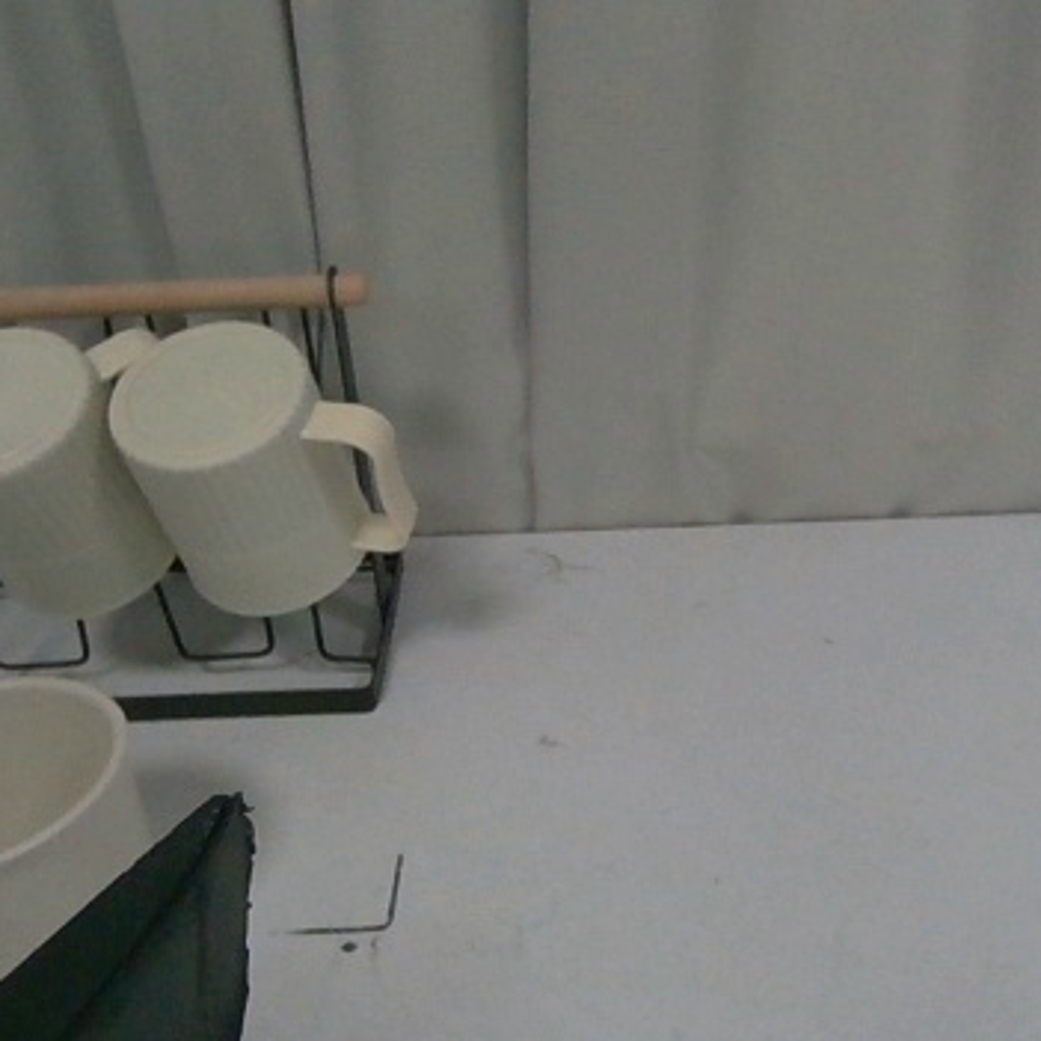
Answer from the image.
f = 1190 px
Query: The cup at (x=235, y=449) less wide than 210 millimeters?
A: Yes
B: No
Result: A
